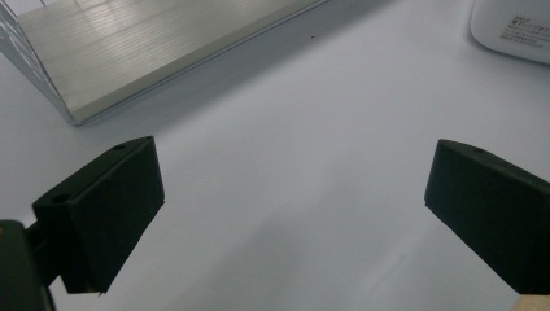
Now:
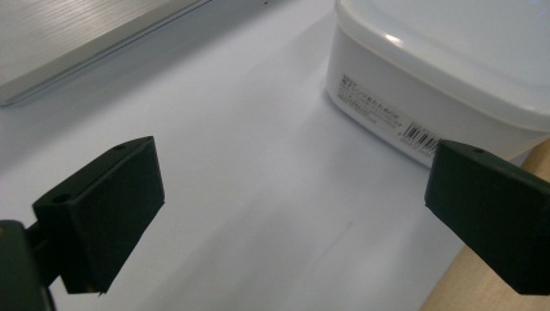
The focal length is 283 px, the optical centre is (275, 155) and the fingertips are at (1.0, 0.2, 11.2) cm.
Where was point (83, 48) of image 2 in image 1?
[149, 76]
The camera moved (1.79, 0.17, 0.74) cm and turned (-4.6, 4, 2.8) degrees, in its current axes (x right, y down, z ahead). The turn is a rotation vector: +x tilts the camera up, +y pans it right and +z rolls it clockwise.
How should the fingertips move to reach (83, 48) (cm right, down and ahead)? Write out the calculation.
Same point in image 1: (149, 76)
Lens distortion: small
Corrected for the turn = (149, 76) rotated by (4.6, -4, -2.8) degrees = (116, 55)
Shift in x = 116 - 83 = 33 px
Pixels from centre = 116 - 275 = -159 px
Depth = (focal length * move right - pixels from centre * move ahead) / shift = (283 * 1.79 - (-159) * 0.74) / 33 = (506.57 - (-117.66)) / 33 = 624.23 / 33 = 18.9 cm
Right of the camera ~ -13.0 cm
Down from the camera ~ -7.3 cm
Offset = (right, down, depth) - fingertips = (-13.0, -7.3, 18.9) - (1.0, 0.2, 11.2) = (-14.0, -7.5, 7.7) cm
Is that point where the fingertips would close? no
